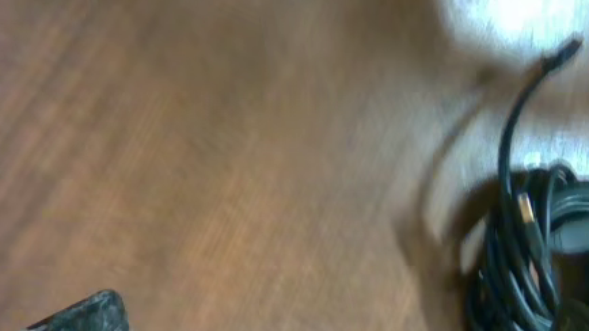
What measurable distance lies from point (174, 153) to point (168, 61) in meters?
0.043

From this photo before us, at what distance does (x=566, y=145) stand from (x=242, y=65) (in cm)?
19.5

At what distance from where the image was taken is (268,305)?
214 mm

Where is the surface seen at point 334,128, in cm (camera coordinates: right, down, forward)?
(2.1, -1.9, 22.5)

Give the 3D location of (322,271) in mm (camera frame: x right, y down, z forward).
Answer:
(14, 53, 219)

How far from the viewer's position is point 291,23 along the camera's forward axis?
0.225 metres

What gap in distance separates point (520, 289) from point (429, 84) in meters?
0.115

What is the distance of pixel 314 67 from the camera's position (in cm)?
22.6

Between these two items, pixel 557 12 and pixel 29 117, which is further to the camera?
pixel 557 12

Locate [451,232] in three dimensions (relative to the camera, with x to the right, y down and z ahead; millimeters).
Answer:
(86, 37, 232)

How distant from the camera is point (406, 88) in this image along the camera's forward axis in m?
0.233

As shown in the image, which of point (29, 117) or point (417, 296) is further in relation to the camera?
point (417, 296)

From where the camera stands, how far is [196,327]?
0.682 ft

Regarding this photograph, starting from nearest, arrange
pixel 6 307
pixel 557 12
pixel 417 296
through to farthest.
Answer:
pixel 6 307
pixel 417 296
pixel 557 12

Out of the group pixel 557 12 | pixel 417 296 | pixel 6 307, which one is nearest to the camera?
pixel 6 307

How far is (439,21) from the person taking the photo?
0.239 m

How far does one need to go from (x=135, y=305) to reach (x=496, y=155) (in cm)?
20.0

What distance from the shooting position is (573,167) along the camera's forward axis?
247 mm

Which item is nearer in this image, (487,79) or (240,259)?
(240,259)

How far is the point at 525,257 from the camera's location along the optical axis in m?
0.198

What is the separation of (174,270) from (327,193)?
8.0 cm

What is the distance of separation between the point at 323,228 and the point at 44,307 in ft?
0.410

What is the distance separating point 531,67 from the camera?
0.248m
